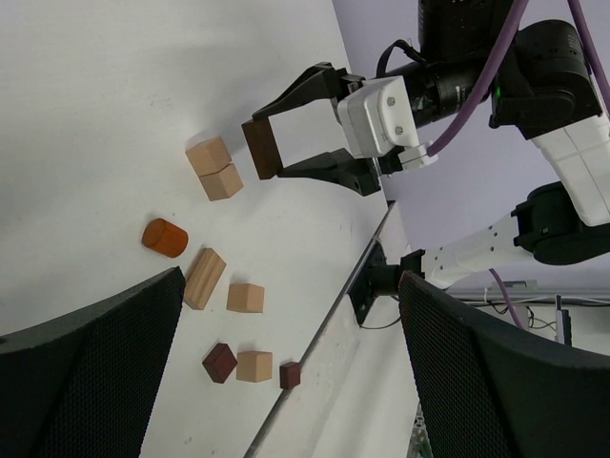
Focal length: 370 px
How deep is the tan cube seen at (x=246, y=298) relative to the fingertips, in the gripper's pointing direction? 12.5 centimetres
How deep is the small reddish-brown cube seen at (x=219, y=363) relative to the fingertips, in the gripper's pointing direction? 5.9 centimetres
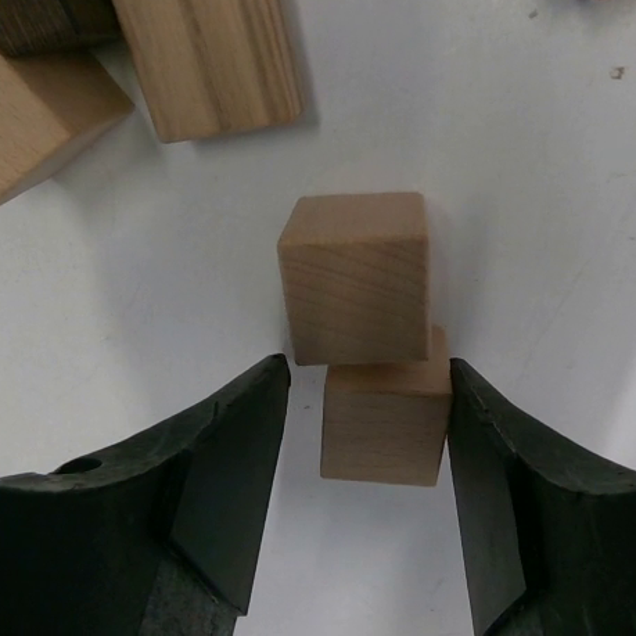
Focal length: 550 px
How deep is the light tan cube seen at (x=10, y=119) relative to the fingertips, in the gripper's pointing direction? 0.5 centimetres
